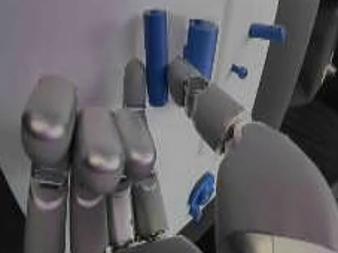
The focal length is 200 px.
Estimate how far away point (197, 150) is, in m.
0.28
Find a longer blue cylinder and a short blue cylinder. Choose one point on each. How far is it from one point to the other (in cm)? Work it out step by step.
Longer blue cylinder: pixel (158, 57), depth ≈ 12.6 cm
Short blue cylinder: pixel (201, 43), depth ≈ 15.0 cm
Gap across the image ≈ 3.6 cm
Depth gap = 15.0 - 12.6 = 2.4 cm
Total distance = √(gap across the image² + depth gap²) = √(3.6² + 2.4²) = 4.3 cm
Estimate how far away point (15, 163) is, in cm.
11.1
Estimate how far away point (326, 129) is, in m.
2.01
